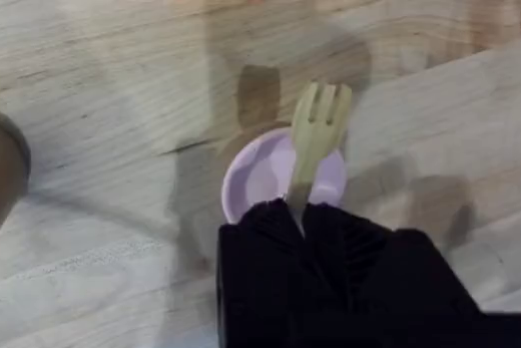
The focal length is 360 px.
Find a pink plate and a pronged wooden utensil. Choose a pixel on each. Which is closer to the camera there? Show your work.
Pink plate: pixel (261, 168), depth ≈ 22.0 cm
Pronged wooden utensil: pixel (319, 124), depth ≈ 18.8 cm
Comparison: 18.8 < 22.0
Closer to the camera: pronged wooden utensil
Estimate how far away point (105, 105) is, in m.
0.194
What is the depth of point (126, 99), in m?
0.194
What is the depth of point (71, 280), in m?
0.234
